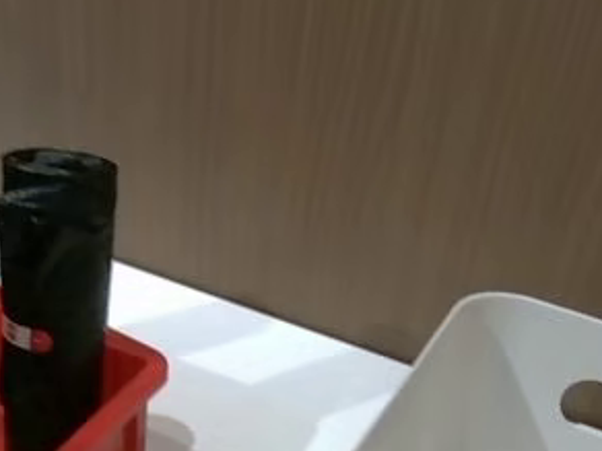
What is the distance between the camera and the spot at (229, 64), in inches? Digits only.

19

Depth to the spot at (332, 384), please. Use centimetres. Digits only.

49

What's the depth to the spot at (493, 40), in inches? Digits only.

17

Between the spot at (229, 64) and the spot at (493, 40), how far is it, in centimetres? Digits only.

15

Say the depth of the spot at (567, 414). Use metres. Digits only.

0.49

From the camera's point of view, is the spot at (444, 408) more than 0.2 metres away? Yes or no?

yes

